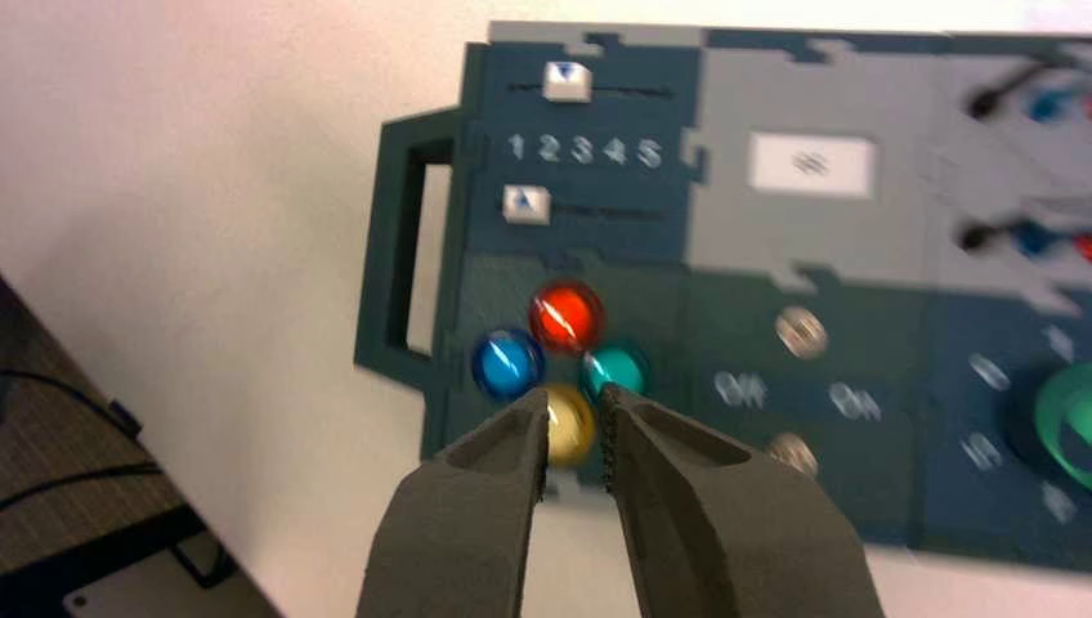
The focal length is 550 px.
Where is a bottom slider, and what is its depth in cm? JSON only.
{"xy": [527, 204], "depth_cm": 23.9}
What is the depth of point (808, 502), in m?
0.077
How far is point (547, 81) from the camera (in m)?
0.241
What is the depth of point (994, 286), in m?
0.225
